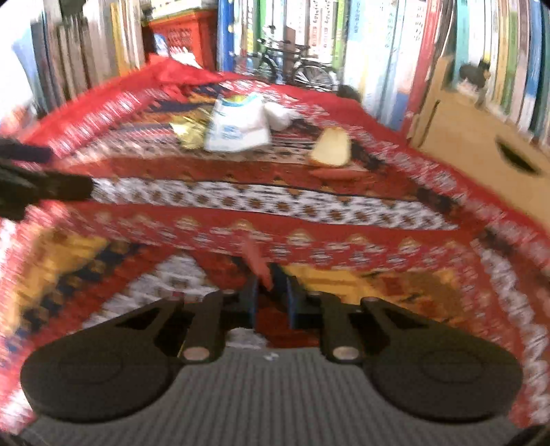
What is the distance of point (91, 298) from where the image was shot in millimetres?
151

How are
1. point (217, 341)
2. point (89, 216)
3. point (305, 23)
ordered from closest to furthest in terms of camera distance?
point (217, 341)
point (89, 216)
point (305, 23)

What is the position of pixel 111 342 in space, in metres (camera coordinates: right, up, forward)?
(-0.043, -0.033, 0.053)

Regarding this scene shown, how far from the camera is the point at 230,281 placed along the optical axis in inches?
6.64

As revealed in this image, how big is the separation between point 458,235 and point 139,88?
48.5cm

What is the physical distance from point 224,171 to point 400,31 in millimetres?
281

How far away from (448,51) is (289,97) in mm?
227

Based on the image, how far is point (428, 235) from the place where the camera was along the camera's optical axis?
197 millimetres

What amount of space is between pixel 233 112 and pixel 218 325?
0.810 feet

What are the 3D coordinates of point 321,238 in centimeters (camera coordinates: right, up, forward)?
(3.7, -1.5, 19.4)

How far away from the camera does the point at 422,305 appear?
0.513 feet

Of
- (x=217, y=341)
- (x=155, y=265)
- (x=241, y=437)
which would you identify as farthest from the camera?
(x=155, y=265)

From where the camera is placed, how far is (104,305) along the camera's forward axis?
0.487 feet

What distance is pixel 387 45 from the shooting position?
256 millimetres

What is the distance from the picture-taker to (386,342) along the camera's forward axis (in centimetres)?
6.1

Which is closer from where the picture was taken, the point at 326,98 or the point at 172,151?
the point at 172,151

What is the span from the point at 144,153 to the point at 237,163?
0.111 meters

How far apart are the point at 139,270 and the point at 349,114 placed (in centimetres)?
30.4

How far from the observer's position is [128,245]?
182 millimetres

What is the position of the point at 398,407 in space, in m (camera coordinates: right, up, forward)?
(0.025, -0.038, 0.036)

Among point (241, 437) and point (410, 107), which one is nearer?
point (241, 437)

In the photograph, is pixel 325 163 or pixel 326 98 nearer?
pixel 325 163

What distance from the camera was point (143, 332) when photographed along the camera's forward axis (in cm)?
6.1
